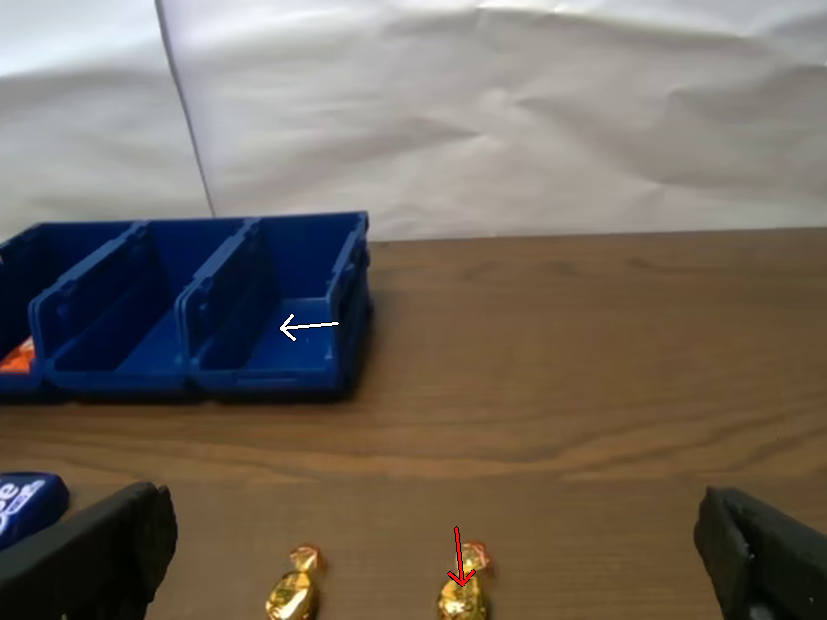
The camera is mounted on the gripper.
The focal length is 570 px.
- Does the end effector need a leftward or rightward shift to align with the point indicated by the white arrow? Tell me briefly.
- Hmm, left.
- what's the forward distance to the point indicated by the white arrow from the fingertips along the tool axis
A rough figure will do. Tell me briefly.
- About 335 millimetres.
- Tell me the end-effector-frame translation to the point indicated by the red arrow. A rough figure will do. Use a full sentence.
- It needs 7 millimetres to the right, 153 millimetres down and 93 millimetres forward.
